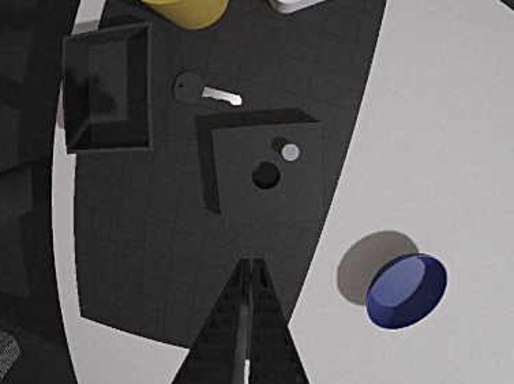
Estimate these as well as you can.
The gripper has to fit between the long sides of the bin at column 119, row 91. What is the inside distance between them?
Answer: 71 millimeters.
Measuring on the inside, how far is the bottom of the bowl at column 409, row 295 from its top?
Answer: 24 millimeters.
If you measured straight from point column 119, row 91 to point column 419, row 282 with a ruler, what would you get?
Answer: 347 millimeters.
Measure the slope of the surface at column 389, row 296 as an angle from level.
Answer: 0°.
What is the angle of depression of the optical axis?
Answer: 73°.
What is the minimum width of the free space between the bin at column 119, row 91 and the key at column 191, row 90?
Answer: 6 millimeters.
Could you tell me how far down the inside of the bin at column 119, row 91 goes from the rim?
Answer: 37 millimeters.
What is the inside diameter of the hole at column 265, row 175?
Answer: 22 millimeters.
